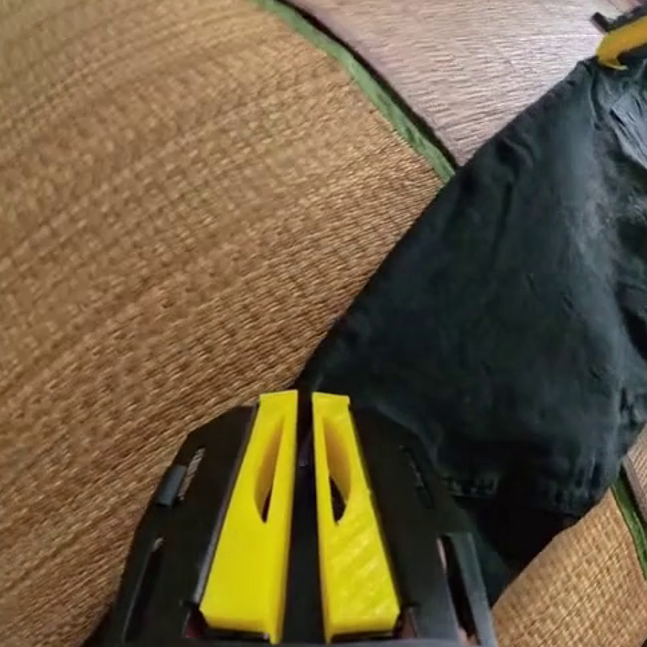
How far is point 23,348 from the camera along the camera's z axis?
0.21m

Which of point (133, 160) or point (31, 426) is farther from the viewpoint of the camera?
point (133, 160)

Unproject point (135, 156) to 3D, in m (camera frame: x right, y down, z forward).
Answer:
(-0.141, -0.135, 0.261)

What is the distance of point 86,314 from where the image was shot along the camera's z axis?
228 mm

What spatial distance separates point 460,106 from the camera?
34.7 cm

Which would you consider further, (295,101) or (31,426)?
(295,101)

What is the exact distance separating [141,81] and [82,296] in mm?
204

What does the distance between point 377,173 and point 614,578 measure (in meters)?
0.46

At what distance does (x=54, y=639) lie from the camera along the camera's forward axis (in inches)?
6.48

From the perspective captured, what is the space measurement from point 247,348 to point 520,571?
283 millimetres

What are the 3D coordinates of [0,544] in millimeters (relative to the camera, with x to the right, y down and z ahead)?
(-233, 146, 176)

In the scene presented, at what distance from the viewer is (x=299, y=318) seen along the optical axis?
252 millimetres

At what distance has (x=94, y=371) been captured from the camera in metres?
0.22

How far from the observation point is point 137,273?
24.1cm

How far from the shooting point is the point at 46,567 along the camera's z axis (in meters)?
0.18

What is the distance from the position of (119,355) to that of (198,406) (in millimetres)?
63

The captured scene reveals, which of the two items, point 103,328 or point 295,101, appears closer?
point 103,328

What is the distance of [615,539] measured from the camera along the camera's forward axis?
0.28m

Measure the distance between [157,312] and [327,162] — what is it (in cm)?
17.2

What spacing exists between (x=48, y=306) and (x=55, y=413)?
0.07 m

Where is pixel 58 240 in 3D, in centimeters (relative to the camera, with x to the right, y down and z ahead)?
(-19.1, -6.8, 23.5)
